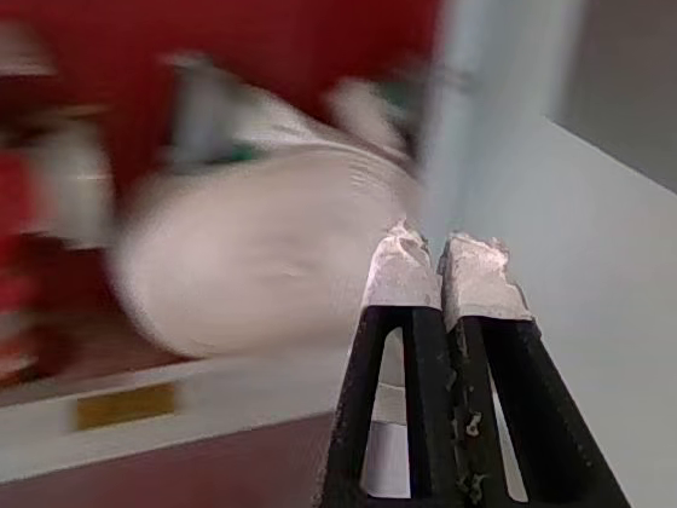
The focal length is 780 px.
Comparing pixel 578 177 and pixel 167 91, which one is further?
pixel 167 91

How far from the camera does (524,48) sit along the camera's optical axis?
57.6 cm

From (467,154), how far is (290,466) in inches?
14.41

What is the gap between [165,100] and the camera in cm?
73.6

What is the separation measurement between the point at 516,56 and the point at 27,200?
1.277 feet

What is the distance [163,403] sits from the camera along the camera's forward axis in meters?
0.69

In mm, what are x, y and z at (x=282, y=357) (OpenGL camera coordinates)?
(-51, -97, -736)

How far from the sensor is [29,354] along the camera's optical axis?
0.69m

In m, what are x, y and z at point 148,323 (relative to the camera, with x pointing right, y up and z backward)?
(-0.164, -0.061, -0.690)

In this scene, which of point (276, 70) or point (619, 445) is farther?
point (276, 70)

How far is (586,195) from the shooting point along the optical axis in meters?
0.52

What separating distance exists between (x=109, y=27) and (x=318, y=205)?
23.5 cm

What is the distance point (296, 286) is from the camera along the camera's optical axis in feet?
2.46

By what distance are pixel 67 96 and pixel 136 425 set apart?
292 millimetres

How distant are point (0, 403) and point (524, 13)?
0.51 m

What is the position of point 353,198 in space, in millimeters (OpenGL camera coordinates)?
(16, 51, -735)

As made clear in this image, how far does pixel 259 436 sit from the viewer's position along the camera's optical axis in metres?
0.77

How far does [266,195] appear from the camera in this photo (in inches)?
27.66

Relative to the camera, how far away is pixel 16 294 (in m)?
0.66

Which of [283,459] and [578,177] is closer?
[578,177]

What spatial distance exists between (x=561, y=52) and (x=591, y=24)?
1.41 inches
